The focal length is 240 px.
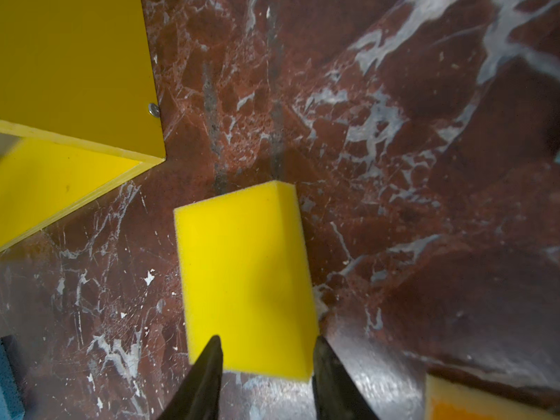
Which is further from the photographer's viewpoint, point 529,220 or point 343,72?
point 343,72

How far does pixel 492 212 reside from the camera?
99mm

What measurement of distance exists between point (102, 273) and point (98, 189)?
75 millimetres

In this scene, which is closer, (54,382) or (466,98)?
(466,98)

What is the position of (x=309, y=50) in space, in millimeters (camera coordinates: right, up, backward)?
(16, 82, -131)

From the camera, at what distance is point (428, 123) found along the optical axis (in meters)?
0.11

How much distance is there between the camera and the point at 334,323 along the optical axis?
124mm

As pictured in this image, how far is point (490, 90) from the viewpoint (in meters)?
0.10

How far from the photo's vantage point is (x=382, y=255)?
0.12 meters

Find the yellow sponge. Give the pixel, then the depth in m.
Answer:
(246, 268), 0.117 m

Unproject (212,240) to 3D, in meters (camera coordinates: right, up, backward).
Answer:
(-0.037, -0.016, -0.126)

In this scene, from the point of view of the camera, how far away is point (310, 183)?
130mm

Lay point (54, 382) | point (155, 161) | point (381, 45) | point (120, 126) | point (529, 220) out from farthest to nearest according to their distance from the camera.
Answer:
point (54, 382) → point (155, 161) → point (120, 126) → point (381, 45) → point (529, 220)

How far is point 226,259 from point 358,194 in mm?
74

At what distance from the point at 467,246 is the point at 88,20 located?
0.24m

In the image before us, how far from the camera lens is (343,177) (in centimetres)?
12.3

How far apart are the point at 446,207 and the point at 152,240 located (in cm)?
19.3

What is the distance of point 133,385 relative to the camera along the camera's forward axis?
19.3cm
